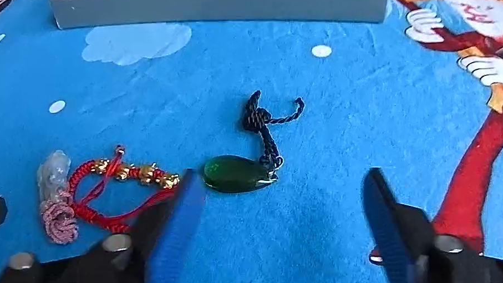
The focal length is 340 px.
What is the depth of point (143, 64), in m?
0.22
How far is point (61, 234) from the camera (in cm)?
12.2
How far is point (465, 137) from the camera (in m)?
0.16
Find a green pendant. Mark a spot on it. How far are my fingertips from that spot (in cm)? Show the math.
Where the fingertips would meet: at (285, 187), depth ≈ 12.9 cm
Green pendant: at (226, 173), depth ≈ 15.0 cm
Ahead = object depth − fingertip depth = 15.0 − 12.9 = 2.1 cm
Right of the fingertips ≈ -2.6 cm
Down from the fingertips ≈ 0.0 cm
Distance = √(ahead² + right² + down²) = √(2.1² + (-2.6)² + 0.0²) = 3.3 cm
